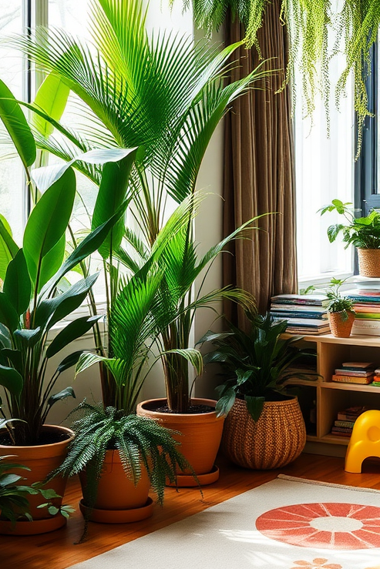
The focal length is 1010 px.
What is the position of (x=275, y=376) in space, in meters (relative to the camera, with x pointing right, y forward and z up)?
(0.33, 3.96, -0.35)

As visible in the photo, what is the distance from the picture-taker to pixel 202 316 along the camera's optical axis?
415 cm

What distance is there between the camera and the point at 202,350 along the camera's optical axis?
4.18 m

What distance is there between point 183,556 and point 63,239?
1004 millimetres

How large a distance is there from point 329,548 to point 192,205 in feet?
4.04

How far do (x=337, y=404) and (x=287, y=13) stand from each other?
1673 millimetres

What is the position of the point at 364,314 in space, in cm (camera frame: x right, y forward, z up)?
(71, 411, -12)

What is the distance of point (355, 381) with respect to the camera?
4.07m

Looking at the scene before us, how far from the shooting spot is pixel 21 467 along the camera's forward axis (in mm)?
2904

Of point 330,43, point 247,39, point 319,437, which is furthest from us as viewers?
point 330,43

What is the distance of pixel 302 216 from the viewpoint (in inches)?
208

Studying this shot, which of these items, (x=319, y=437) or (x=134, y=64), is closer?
(x=134, y=64)

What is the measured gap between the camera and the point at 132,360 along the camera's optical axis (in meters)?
3.42

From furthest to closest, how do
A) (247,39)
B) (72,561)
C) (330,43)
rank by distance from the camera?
(330,43) > (247,39) > (72,561)

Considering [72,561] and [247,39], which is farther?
[247,39]

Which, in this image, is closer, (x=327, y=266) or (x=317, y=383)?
(x=317, y=383)

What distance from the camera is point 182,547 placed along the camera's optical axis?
3.07 meters

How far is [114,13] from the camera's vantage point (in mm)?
3363

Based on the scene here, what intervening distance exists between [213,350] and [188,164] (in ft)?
3.14

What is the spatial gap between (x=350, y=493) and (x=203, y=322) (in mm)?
952

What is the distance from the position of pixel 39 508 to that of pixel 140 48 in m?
1.54

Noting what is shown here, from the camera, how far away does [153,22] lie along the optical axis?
13.5ft

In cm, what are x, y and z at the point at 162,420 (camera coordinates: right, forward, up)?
(-10, 363, -48)
